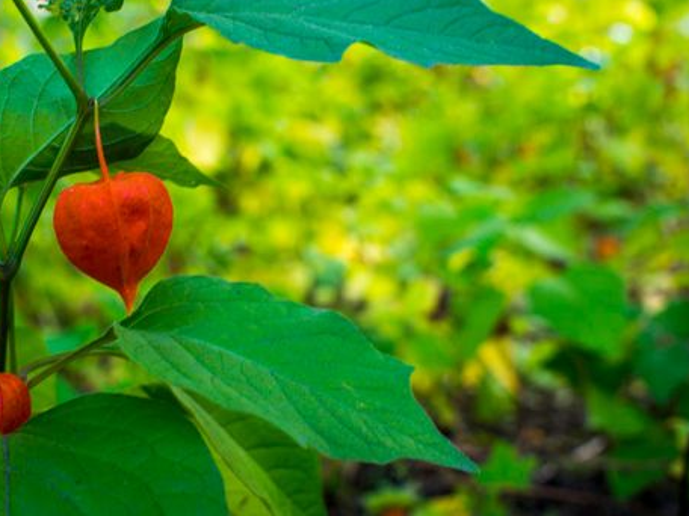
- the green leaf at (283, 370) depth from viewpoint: 44.9cm
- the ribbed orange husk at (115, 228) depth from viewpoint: 47.1cm
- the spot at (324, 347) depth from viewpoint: 46.1cm
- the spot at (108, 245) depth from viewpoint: 47.3cm
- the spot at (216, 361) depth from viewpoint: 44.7cm
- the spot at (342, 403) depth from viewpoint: 44.3cm
